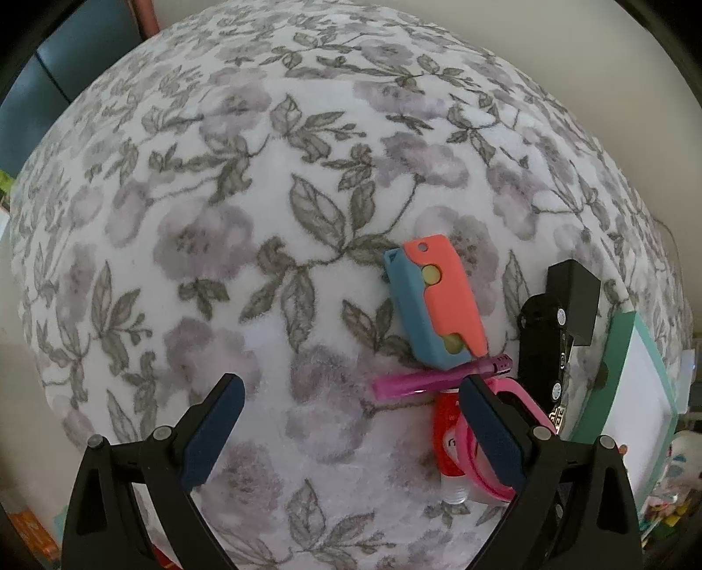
Compared with the spot at (351, 122), is the spot at (183, 304) farther from the camera? no
The spot at (541, 340) is how far from the camera in cm? The spot at (541, 340) is at a depth of 13.3 centimeters.
Compare the depth of the spot at (447, 422) and the spot at (150, 133); which is closer to the camera? The nearer to the camera, of the spot at (447, 422) and the spot at (150, 133), is the spot at (447, 422).
Calculate the distance from the spot at (290, 175) to the spot at (321, 474). Answer in cm. A string stretched from the spot at (290, 175) to the spot at (321, 474) would measure 18.5 centimeters.
distance camera the spot at (321, 474)
Answer in cm. The spot at (321, 474) sits 13.0 centimeters from the camera.
Quick check: how far is the spot at (351, 122) from the spot at (183, 304) in cm? The distance of the spot at (351, 122) from the spot at (183, 304) is about 17.4 centimeters.
Given 7 centimeters, is the spot at (290, 175) nearer the camera than that? no
